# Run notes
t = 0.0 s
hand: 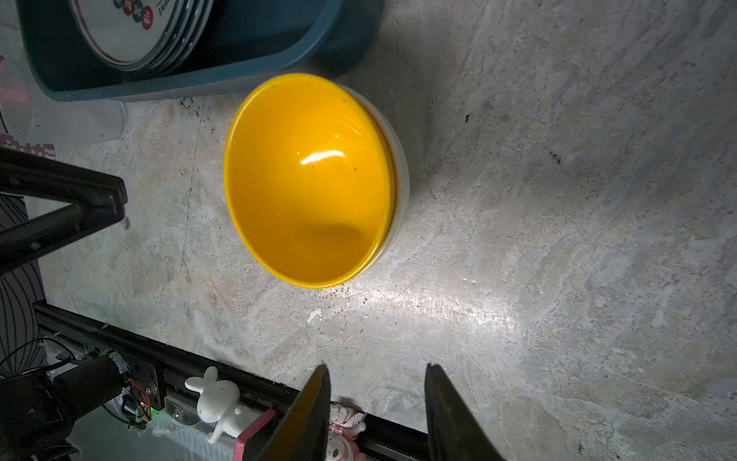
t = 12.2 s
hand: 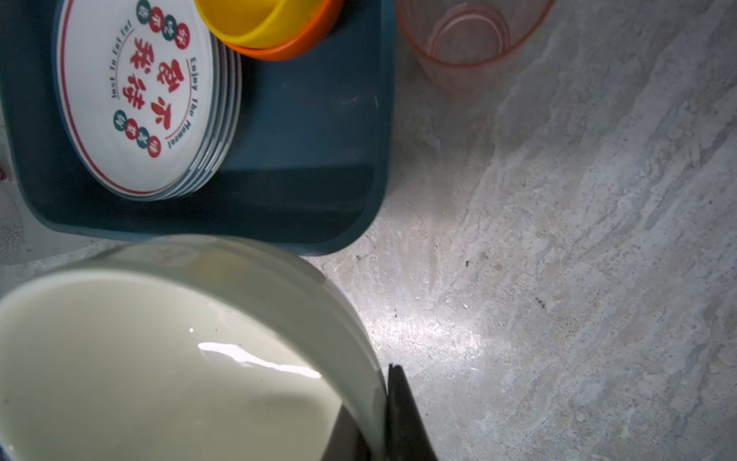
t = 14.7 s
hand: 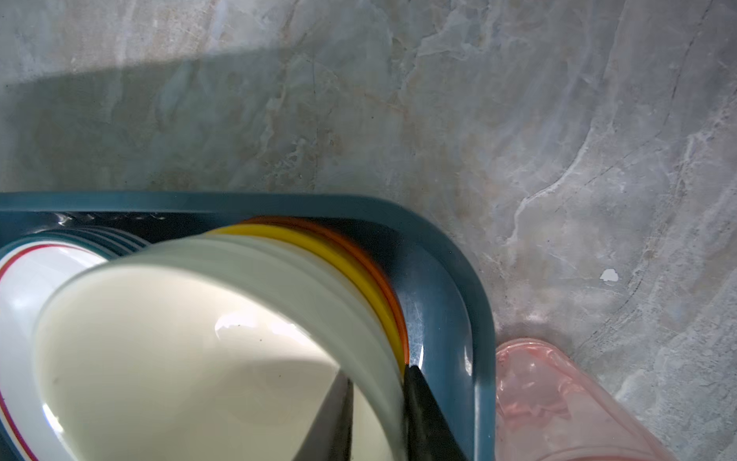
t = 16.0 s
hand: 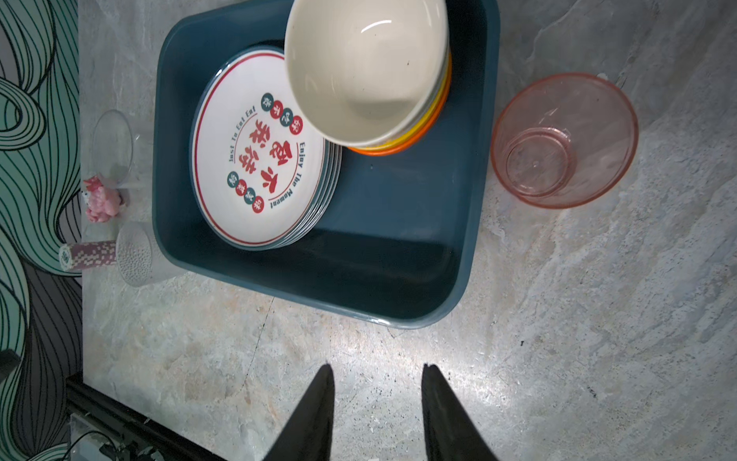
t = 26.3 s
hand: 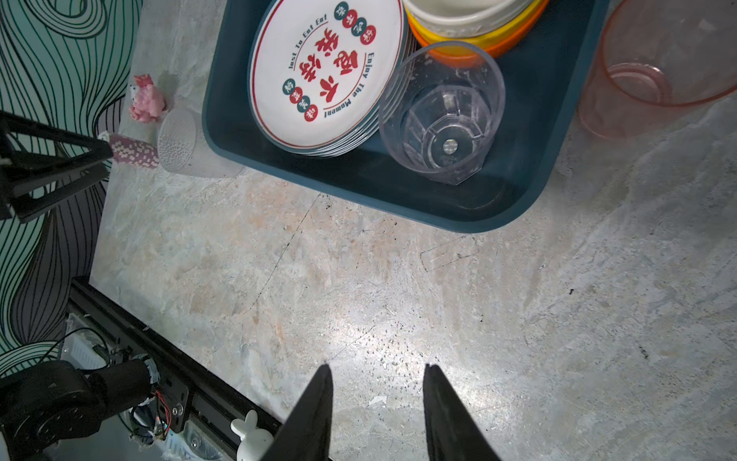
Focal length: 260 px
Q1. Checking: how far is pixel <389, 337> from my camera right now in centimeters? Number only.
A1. 27.9

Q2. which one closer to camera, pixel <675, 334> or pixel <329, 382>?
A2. pixel <329, 382>

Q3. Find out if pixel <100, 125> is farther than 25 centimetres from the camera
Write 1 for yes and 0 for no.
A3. 1

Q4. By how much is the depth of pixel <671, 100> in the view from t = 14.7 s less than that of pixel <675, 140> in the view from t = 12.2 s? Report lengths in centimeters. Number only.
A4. 3.8

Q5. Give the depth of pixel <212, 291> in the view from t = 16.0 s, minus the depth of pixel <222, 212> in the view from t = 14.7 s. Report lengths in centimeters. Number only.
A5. 29.0

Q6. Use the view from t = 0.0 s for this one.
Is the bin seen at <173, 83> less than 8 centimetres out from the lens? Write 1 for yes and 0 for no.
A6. 0

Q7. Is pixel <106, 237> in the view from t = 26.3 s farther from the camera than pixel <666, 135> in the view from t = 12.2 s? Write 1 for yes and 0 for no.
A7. 1

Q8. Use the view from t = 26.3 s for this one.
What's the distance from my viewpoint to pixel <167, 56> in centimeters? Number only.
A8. 46.8

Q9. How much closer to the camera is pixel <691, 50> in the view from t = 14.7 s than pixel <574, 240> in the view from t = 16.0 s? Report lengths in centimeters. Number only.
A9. 9.5

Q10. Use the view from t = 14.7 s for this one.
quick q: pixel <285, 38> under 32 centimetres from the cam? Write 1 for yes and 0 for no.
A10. 1

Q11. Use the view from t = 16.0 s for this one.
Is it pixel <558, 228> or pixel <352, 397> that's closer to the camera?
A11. pixel <558, 228>

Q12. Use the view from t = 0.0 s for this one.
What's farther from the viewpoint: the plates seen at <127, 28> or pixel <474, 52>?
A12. plates seen at <127, 28>

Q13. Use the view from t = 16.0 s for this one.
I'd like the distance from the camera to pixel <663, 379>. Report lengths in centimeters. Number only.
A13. 19.5

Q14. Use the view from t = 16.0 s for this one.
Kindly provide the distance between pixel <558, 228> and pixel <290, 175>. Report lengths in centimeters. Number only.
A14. 25.8

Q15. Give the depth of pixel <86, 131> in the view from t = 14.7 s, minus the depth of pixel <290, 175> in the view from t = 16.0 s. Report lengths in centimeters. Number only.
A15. -9.3

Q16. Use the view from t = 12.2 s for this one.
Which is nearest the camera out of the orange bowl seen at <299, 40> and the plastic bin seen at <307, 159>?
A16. orange bowl

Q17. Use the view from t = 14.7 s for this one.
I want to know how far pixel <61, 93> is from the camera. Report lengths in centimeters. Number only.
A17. 19.2

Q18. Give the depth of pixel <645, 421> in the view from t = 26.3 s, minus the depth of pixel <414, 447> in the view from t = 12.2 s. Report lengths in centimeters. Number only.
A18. 12.8

